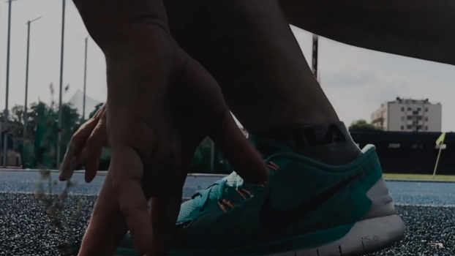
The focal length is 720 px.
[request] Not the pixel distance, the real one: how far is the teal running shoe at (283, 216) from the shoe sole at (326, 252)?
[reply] 51 millimetres
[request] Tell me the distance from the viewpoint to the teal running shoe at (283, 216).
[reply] 657 millimetres
